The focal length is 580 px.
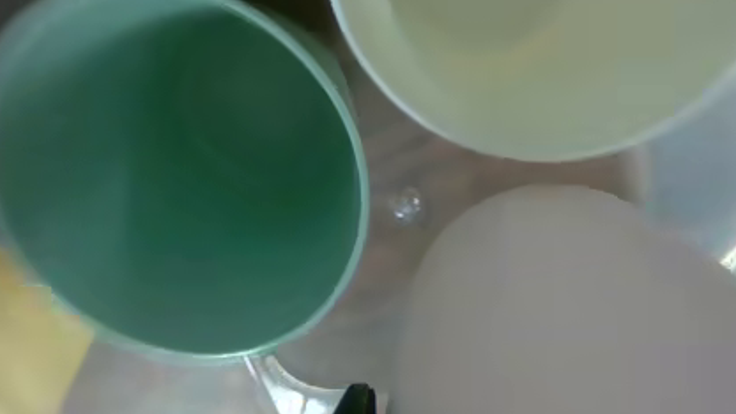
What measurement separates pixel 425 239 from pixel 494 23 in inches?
3.08

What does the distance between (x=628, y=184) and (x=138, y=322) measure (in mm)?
161

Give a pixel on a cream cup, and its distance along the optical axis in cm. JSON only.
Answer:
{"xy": [535, 13], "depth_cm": 17.5}

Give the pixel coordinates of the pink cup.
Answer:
[623,368]

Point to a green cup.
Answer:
(170,165)

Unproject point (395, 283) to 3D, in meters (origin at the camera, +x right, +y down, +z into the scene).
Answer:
(0.011, 0.029, 0.218)

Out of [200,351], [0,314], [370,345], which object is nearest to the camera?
[200,351]

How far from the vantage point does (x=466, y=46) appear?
0.586ft

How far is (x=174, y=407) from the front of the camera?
24.9 centimetres

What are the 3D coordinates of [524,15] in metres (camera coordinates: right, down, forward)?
(0.048, -0.059, 0.175)

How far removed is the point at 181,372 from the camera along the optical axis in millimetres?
241

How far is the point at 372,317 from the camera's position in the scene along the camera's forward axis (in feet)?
0.736

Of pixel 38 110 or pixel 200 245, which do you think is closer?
pixel 38 110

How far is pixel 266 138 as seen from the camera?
0.625ft

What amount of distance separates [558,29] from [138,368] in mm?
207

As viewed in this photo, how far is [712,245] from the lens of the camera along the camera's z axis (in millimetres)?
203

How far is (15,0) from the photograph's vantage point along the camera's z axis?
0.186m

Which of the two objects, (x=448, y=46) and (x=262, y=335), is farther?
(x=448, y=46)

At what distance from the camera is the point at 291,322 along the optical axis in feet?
0.421

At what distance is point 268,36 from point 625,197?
132 millimetres
